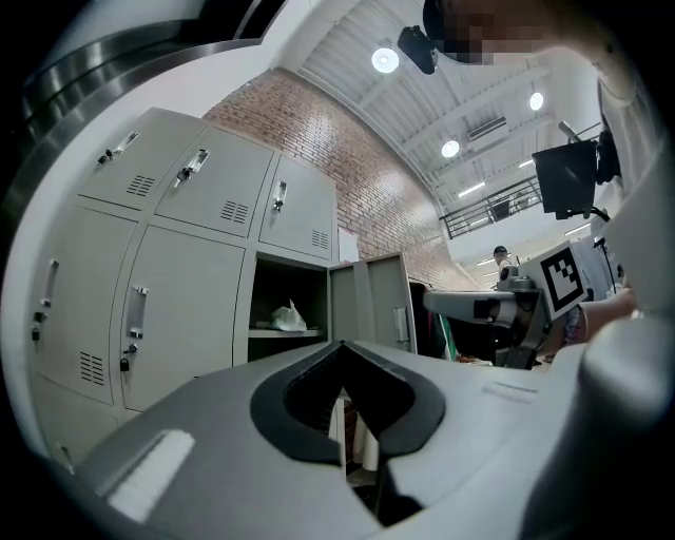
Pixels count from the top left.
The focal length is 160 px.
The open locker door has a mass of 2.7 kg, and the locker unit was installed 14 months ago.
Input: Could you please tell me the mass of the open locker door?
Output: It is 2.7 kg.
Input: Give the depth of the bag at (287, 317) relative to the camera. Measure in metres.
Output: 0.46
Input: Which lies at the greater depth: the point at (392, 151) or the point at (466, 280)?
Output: point at (466, 280)
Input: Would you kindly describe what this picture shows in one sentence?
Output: A fisheye view from a gripper shows grey metal lockers, one of them open with a pale crumpled item on its shelf, in a high-ceilinged room with a brick wall and people on the right.
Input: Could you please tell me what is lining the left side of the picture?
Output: It is a bank of grey metal lockers with handles and keys.
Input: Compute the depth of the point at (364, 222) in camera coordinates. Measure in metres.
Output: 1.54
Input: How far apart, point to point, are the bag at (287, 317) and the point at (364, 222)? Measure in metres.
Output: 1.31
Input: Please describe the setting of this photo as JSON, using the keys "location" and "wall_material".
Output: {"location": "indoors", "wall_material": "brick"}
